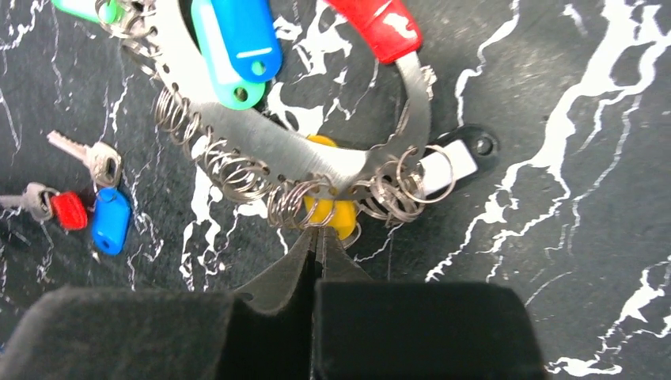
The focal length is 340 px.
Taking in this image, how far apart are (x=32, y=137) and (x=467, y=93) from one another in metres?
0.245

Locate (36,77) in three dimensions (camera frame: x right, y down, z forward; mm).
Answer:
(-168, -65, 189)

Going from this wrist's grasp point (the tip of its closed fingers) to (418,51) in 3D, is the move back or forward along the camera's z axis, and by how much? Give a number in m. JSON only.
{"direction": "back", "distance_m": 0.020}

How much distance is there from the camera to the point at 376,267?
16.3cm

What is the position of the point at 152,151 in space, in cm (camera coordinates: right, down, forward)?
(-9.8, -2.2, 18.2)

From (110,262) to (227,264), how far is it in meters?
0.091

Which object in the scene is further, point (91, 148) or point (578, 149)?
point (91, 148)

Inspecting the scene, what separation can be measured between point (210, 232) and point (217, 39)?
0.099m

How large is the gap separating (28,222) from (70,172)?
2.58 inches

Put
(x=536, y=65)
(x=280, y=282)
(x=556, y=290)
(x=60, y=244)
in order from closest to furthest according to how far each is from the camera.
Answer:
(x=280, y=282), (x=536, y=65), (x=556, y=290), (x=60, y=244)

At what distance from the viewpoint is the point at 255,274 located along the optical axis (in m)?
0.187

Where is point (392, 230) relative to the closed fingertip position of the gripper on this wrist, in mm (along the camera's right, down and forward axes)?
(33, -1, 6)

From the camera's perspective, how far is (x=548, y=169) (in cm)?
12.8

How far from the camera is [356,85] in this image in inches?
5.50

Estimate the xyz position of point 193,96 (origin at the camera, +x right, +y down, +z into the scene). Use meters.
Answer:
(-0.065, -0.044, 0.155)

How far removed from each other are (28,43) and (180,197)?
11.7 cm

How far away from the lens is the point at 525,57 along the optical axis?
0.120m

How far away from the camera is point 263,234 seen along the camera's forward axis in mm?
177

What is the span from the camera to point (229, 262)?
189 mm

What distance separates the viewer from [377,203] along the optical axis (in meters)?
0.150

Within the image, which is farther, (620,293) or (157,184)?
(157,184)

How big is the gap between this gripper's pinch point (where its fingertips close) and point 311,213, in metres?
0.011

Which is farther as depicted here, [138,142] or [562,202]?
[138,142]

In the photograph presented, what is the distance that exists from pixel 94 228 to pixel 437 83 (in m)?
0.213

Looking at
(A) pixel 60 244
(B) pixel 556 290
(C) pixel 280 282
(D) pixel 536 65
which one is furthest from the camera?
(A) pixel 60 244

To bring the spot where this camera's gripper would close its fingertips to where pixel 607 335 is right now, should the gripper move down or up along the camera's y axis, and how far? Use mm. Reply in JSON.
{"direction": "down", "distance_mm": 41}

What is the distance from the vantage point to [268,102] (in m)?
0.153
